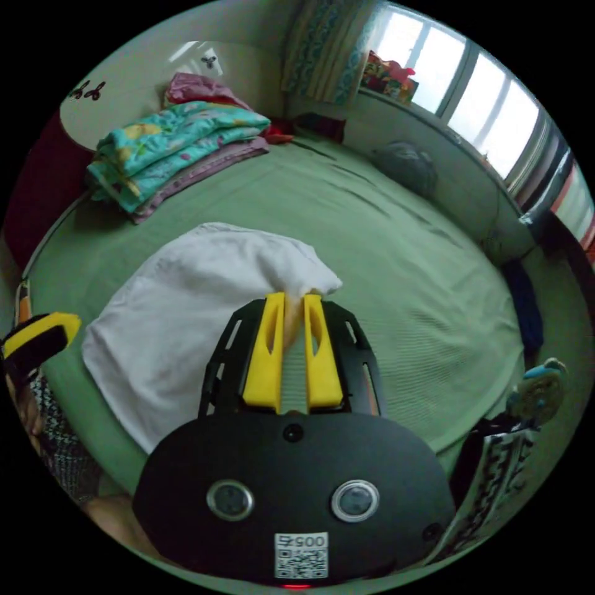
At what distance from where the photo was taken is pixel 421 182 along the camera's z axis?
2.061 ft

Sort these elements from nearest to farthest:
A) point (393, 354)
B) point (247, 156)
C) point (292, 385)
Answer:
point (292, 385)
point (393, 354)
point (247, 156)

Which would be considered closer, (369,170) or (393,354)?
(393,354)

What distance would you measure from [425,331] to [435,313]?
63mm

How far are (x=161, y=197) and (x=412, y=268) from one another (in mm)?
590

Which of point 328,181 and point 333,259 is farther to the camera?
point 328,181

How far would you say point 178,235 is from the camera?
25.6 centimetres

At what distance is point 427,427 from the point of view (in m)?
0.191

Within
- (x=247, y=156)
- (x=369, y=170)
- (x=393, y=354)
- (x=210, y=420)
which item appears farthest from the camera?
(x=369, y=170)

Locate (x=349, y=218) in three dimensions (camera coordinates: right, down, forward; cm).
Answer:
(11.9, -19.5, 36.9)

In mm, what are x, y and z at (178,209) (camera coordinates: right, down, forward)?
(-257, -198, 286)

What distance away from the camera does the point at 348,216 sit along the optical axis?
372 mm

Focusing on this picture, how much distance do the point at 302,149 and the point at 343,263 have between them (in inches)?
25.61

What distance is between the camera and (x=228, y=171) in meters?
0.387

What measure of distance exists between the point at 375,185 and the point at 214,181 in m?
0.566

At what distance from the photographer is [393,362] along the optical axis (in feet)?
0.746

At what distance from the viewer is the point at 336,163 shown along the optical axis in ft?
1.842

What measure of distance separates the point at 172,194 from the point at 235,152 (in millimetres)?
240

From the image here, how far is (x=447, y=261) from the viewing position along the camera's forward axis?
1.410 ft

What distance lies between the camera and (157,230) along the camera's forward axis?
0.251m

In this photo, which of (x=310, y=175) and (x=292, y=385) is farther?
(x=310, y=175)

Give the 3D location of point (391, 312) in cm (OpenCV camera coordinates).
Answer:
(15.5, 1.6, 26.7)

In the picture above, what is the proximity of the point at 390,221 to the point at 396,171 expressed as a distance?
528 mm
